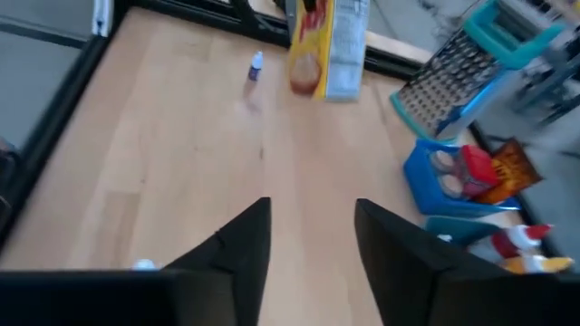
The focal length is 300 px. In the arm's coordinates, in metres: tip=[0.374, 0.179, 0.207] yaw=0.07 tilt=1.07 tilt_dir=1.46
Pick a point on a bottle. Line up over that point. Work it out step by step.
Bottle: pixel (500, 245)
Going straight down, the gripper lands at: (224, 324)
Gap right in the image ≈ 0.318 m
Gap up in the image ≈ 0.094 m
Image right, in the arm's axes = (cos(yaw), sin(yaw)) = (cos(0.07), sin(0.07)) = (0.998, 0.070)
Image up, in the arm's axes = (-sin(yaw), cos(yaw)) = (-0.070, 0.998)
Move = gap right × image right + gap up × image up = 0.318 × (0.998, 0.070) + 0.094 × (-0.070, 0.998) = (0.311, 0.116) m
Goal = tip + move = (0.374, 0.179) + (0.311, 0.116) = (0.685, 0.295) m
Length of the move = √(0.311² + 0.116²) = 0.332 m
Lined up already (within 0.02 m)? 0.332 ≥ 0.02, so no
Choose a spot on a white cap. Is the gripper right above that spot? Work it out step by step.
White cap: pixel (258, 59)
Going straight down, the gripper lands at: (224, 324)
Gap right in the image ≈ -0.004 m
Gap up in the image ≈ 0.379 m
Image right, in the arm's axes = (cos(yaw), sin(yaw)) = (cos(0.07), sin(0.07)) = (0.998, 0.070)
Image up, in the arm's axes = (-sin(yaw), cos(yaw)) = (-0.070, 0.998)
Move = gap right × image right + gap up × image up = -0.004 × (0.998, 0.070) + 0.379 × (-0.070, 0.998) = (-0.031, 0.378) m
Goal = tip + move = (0.374, 0.179) + (-0.031, 0.378) = (0.343, 0.557) m
Length of the move = √((-0.031)² + 0.378²) = 0.379 m
Lined up (within 0.02 m)? 0.379 ≥ 0.02, so no
